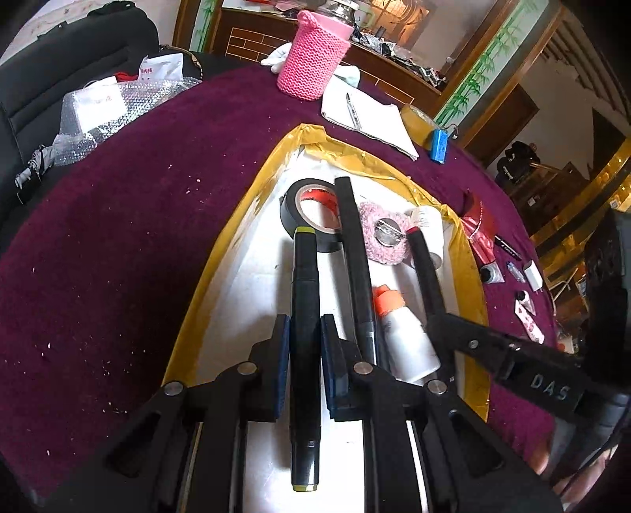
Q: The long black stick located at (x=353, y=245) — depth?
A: approximately 6.3 inches
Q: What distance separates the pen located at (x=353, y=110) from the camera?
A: approximately 13.2 inches
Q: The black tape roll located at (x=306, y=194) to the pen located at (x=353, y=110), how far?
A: approximately 10.1 inches
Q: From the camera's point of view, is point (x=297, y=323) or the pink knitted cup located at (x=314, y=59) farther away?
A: the pink knitted cup located at (x=314, y=59)
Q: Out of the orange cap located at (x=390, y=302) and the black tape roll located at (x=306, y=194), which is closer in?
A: the orange cap
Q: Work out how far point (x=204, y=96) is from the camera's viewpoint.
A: approximately 9.2 inches
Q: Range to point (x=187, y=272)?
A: approximately 5.3 inches
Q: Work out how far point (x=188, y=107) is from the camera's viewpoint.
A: approximately 8.4 inches
